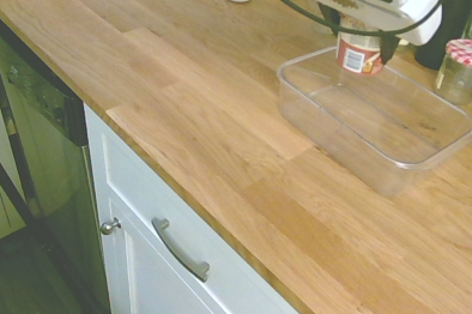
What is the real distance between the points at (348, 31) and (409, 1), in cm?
19.6
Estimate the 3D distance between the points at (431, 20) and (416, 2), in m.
0.038
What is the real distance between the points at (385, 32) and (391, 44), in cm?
2.2
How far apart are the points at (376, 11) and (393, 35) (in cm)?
5.1
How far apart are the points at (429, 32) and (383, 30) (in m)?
0.069
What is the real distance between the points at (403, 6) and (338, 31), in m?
0.179
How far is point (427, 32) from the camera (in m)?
0.496
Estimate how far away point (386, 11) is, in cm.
51.0
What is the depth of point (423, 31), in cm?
49.1
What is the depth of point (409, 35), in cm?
51.8
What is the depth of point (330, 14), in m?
0.620
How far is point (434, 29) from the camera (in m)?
0.505
